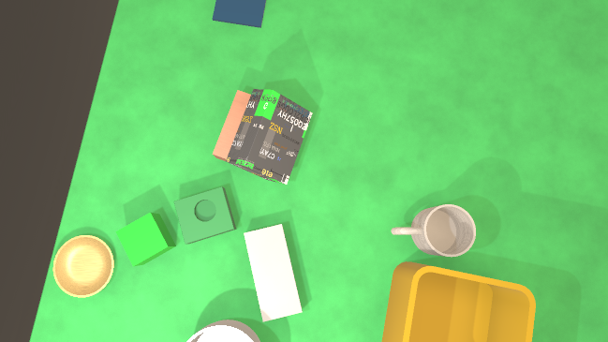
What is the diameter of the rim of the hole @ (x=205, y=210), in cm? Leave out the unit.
3.1
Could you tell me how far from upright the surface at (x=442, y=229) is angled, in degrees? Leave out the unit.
90
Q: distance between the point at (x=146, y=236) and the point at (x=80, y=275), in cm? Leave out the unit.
13.0
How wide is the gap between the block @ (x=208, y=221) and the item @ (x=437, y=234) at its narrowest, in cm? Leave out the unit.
22.0
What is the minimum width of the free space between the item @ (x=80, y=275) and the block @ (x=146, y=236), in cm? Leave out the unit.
2.7
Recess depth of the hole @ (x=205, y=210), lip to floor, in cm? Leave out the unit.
0.9
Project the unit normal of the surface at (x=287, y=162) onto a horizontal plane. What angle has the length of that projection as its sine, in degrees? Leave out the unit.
42
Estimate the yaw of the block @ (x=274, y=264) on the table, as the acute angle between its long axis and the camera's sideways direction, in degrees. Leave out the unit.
76
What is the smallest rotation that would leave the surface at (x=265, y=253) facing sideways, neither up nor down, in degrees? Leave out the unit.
90
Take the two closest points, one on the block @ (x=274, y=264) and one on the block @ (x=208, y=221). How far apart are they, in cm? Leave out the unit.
1.5
